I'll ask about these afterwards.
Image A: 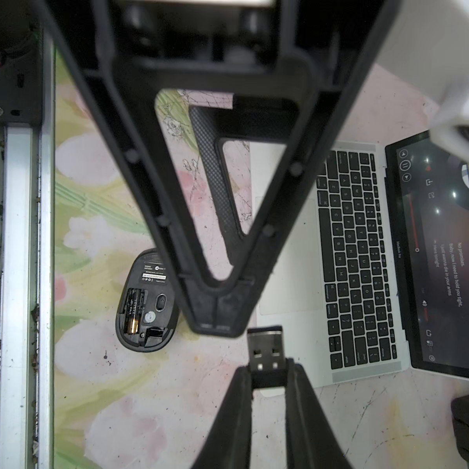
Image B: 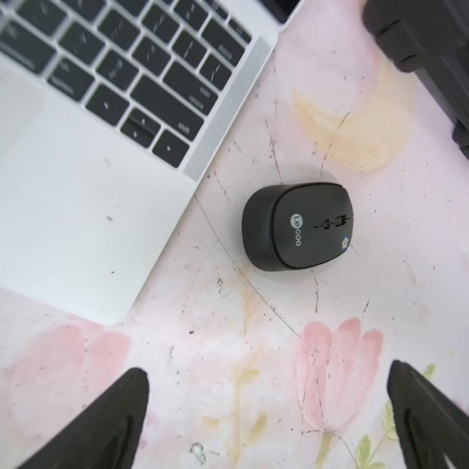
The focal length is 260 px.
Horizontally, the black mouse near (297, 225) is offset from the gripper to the right.
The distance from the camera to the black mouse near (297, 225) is 18.2 cm.
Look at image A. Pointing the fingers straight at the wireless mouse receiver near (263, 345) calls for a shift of 0.2 cm left and 1.5 cm up.
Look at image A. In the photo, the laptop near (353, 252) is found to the right of the gripper.
